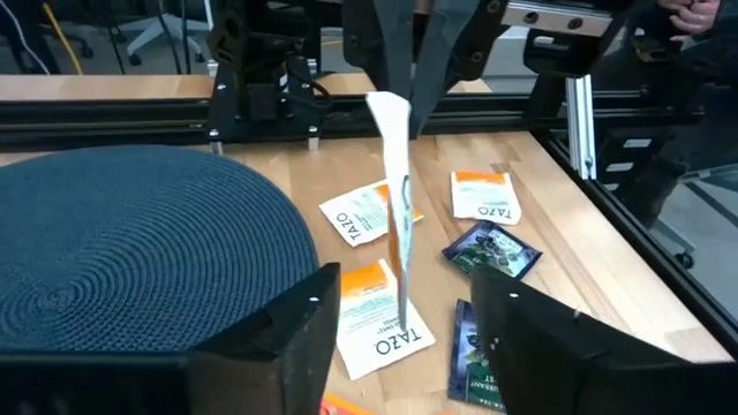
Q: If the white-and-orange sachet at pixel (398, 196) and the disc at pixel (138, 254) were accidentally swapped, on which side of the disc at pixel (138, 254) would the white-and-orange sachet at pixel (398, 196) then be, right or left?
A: Left
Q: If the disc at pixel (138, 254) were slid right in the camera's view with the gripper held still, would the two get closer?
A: Yes
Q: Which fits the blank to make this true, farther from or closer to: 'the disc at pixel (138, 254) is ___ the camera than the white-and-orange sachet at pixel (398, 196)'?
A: Farther from
